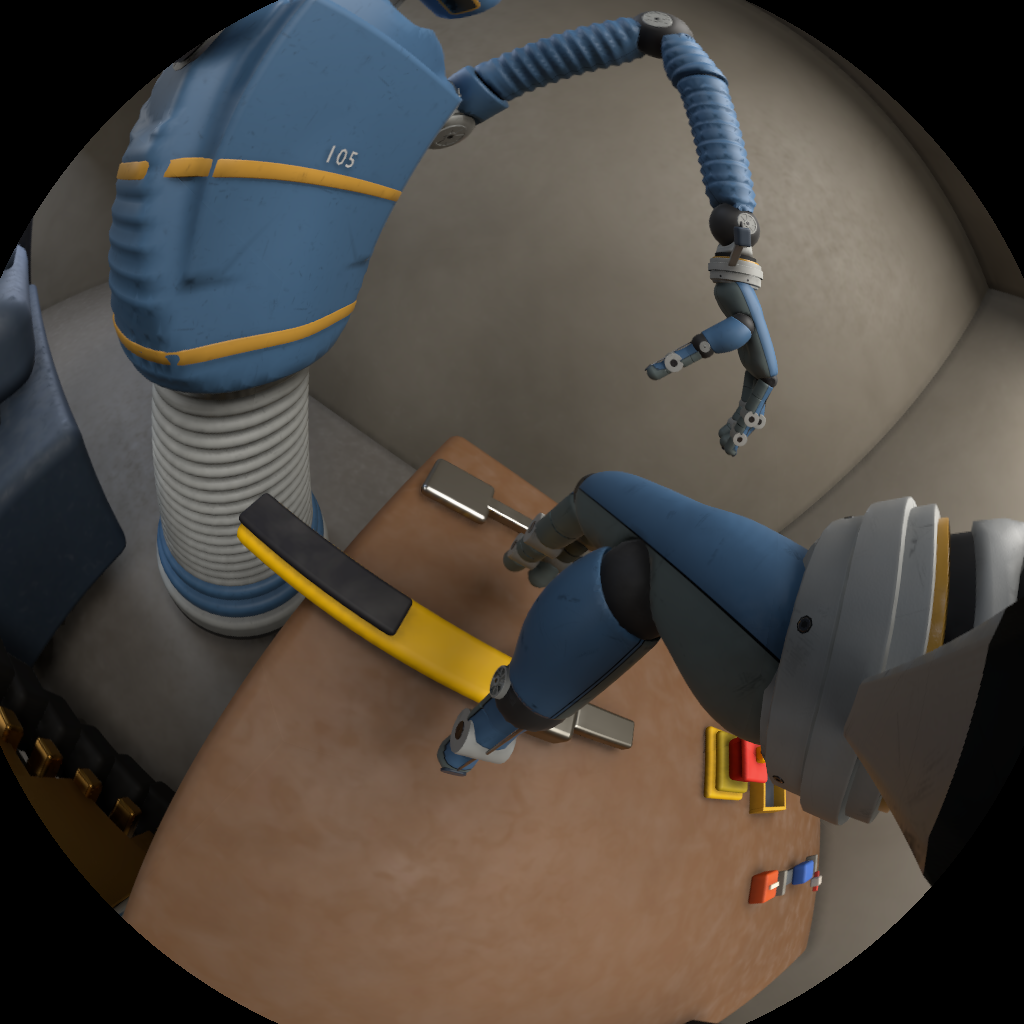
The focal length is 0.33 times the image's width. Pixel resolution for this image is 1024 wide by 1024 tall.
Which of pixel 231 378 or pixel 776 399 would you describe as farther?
pixel 776 399

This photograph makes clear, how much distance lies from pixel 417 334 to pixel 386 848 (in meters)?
1.420

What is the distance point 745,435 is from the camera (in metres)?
0.453

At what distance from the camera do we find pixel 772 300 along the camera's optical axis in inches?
29.09

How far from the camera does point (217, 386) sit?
30.4 cm

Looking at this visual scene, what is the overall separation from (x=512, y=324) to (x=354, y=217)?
2.673ft

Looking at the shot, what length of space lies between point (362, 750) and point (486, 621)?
0.180 m

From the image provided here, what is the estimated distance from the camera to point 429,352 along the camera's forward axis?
1.208 metres

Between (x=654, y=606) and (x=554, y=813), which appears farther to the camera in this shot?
(x=554, y=813)

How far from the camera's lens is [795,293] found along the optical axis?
686mm

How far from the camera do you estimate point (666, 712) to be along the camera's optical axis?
379mm

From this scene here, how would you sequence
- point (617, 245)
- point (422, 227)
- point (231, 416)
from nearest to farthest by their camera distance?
point (231, 416) → point (617, 245) → point (422, 227)

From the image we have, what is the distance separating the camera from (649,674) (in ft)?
1.343

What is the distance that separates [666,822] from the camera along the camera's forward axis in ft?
0.853

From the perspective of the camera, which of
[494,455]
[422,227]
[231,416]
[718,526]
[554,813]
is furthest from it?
[494,455]

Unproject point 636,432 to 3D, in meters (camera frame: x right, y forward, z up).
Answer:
(0.465, 1.186, 0.297)

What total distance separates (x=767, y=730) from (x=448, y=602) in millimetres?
307

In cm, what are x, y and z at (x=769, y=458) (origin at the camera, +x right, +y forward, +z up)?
(101.8, 106.2, 21.2)

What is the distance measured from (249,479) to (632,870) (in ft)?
2.655

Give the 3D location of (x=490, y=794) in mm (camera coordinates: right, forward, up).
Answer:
(-18, 220, -243)

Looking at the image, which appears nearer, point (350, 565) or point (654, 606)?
point (654, 606)

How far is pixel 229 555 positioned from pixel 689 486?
1.516m

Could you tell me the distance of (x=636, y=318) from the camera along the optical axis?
946 millimetres
